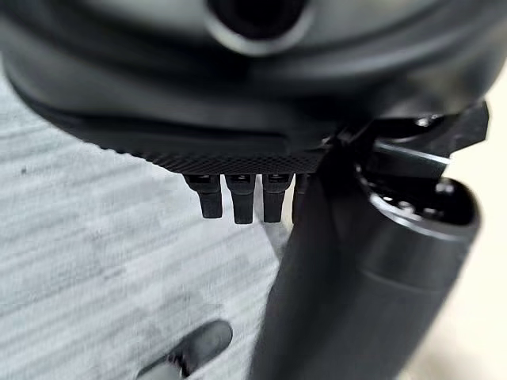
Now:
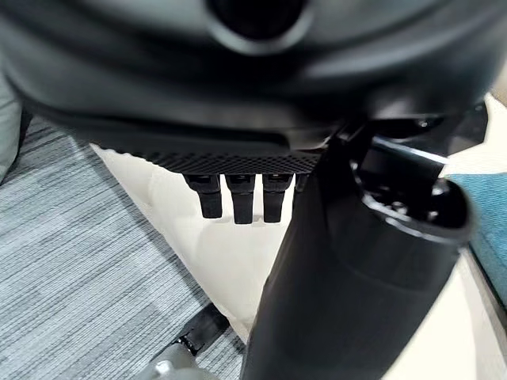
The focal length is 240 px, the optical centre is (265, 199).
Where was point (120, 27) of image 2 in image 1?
on the gripper
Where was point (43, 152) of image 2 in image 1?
hidden
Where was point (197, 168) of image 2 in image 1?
on the gripper
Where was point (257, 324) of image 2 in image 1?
on the gripper
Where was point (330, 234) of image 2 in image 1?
on the gripper
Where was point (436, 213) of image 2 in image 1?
on the gripper
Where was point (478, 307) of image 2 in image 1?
out of view
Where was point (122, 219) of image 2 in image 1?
hidden
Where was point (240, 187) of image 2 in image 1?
on the gripper
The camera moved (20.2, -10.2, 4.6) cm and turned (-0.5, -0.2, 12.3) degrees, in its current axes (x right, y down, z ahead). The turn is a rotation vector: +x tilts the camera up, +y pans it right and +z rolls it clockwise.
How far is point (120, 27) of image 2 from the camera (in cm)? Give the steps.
Match in image 1: it moves with the camera, so can't triangulate
Estimated depth: about 4.2 cm
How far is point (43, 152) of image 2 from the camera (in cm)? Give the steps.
Match in image 1: hidden, so can't triangulate
Estimated depth: about 65.8 cm
